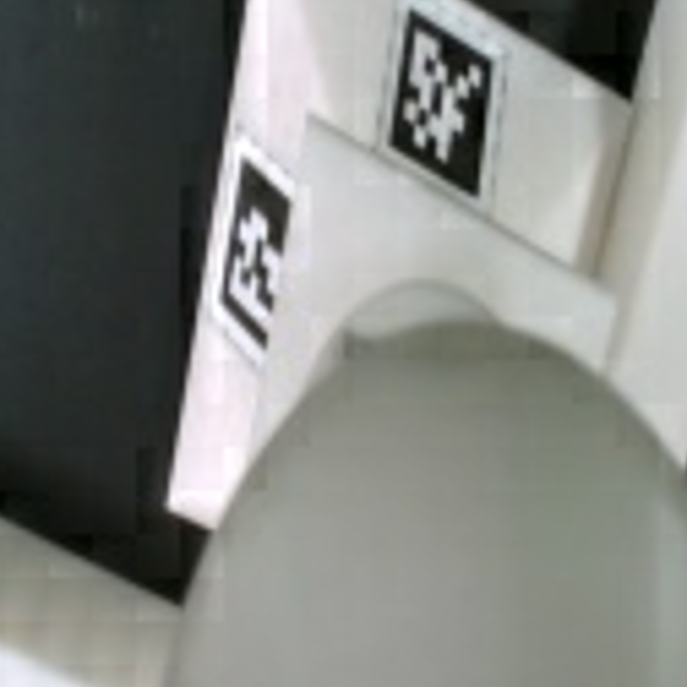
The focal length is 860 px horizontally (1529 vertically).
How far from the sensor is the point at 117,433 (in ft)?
0.700

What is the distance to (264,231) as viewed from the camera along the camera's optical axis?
0.191 meters

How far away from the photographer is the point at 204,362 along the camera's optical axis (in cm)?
20.3

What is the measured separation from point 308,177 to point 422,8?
58 millimetres

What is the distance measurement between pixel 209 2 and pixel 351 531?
135 millimetres

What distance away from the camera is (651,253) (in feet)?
0.575

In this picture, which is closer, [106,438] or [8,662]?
[8,662]

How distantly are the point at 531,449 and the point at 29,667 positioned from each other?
0.482 ft

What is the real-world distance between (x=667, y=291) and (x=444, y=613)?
0.121 meters

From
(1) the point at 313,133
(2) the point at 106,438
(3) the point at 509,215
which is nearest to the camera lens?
(1) the point at 313,133

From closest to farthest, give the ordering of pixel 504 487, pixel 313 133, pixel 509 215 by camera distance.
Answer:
pixel 504 487, pixel 313 133, pixel 509 215

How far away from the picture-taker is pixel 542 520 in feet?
0.241

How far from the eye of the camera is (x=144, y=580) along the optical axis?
0.220 m

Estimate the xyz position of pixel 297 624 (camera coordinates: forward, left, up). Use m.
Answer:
(0.074, 0.004, -0.014)

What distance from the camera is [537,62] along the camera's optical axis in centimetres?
19.3

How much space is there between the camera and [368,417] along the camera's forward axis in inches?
3.07

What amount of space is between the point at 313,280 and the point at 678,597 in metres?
0.081

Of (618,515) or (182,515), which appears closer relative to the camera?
(618,515)

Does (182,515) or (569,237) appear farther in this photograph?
(182,515)

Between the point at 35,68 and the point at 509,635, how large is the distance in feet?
0.520

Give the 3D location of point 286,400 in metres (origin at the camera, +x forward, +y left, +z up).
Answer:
(0.148, 0.010, -0.006)

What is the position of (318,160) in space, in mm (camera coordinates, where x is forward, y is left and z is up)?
(141, 4, 17)

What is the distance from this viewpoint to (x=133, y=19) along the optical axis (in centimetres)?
19.6
